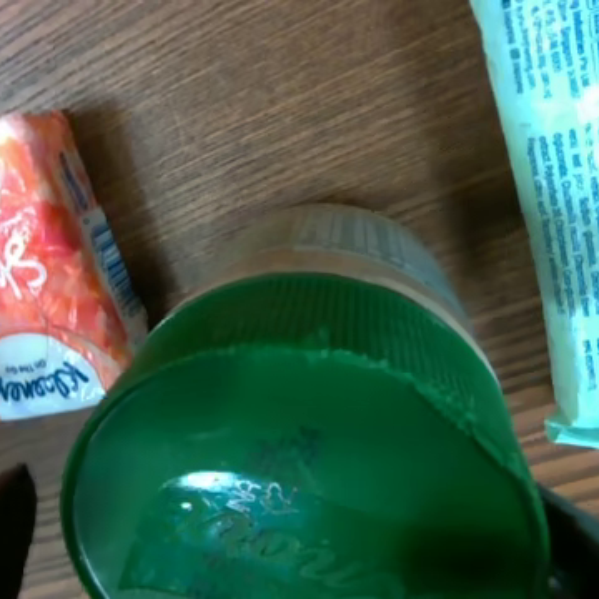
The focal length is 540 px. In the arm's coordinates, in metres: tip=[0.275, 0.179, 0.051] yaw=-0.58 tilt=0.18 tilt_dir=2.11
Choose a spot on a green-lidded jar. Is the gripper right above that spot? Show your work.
Green-lidded jar: at (300, 450)
Spot straight below the gripper: (261, 495)
Error right in the image ≈ 0.009 m
Error up in the image ≈ 0.025 m
Image right, in the arm's axes = (cos(yaw), sin(yaw)) = (cos(-0.58), sin(-0.58)) = (0.836, -0.548)
Image up, in the arm's axes = (-sin(yaw), cos(yaw)) = (0.548, 0.836)
Move = error right × image right + error up × image up = 0.009 × (0.836, -0.548) + 0.025 × (0.548, 0.836) = (0.021, 0.016) m
New position = tip + move = (0.275, 0.179) + (0.021, 0.016) = (0.296, 0.195) m
Distance to move = √(0.021² + 0.016²) = 0.026 m
Lined up (within 0.02 m)? 0.026 ≥ 0.02, so no
